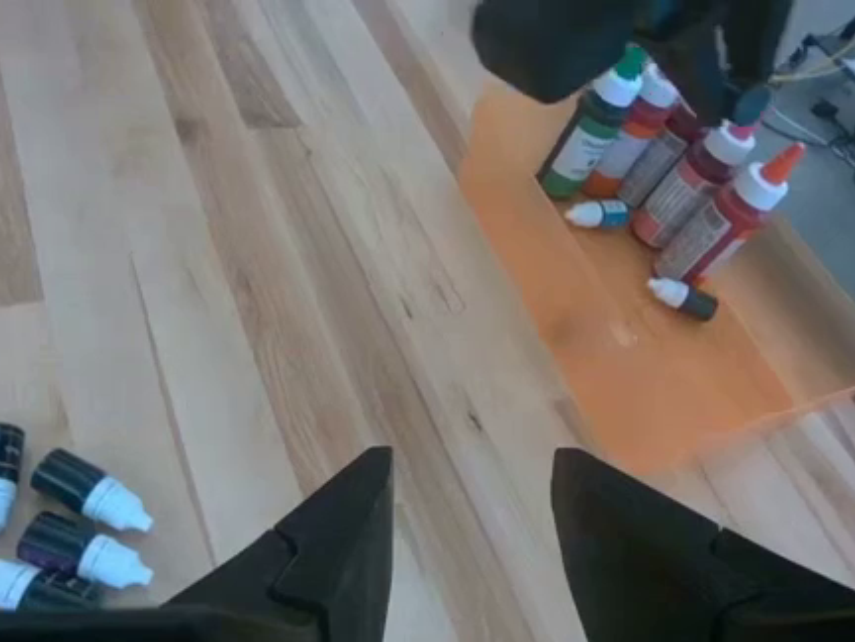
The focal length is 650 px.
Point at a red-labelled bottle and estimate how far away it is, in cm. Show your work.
Position in the image: (725, 220)
Edges: (717, 196), (753, 232)
Size in pixels = √((753 - 717)² + (232 - 196)²) = 51 px
Physical size ≈ 3.2 cm
Distance = focal length · physical size / size in pixels = 650 · 3.2 / 51 = 40.8 cm
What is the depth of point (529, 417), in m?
0.358
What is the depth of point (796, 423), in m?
0.422
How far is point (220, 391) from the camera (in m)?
0.310
